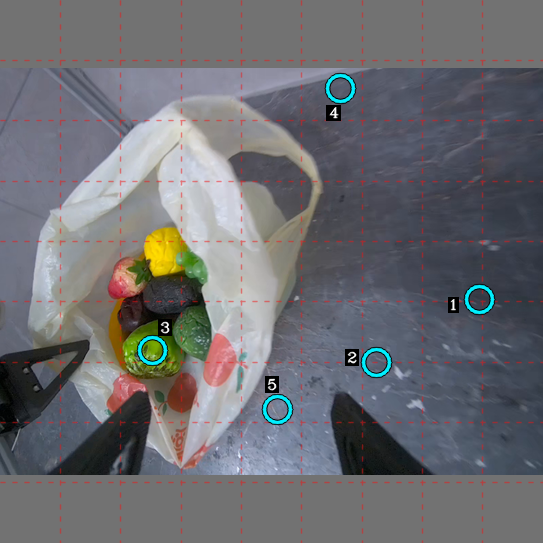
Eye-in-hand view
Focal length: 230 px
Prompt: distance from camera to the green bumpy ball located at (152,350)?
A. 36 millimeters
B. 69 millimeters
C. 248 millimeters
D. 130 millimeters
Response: C

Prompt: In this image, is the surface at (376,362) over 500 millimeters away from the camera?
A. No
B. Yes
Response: A

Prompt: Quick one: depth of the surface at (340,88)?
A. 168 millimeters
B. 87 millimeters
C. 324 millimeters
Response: C

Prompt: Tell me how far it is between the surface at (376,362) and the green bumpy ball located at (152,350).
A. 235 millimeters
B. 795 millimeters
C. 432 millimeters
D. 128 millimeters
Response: A

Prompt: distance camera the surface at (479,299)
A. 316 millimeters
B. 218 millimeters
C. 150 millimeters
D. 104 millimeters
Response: B

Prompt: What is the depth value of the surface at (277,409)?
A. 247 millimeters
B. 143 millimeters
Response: A

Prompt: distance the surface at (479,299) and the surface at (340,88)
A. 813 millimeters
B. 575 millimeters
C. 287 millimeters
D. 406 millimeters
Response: C

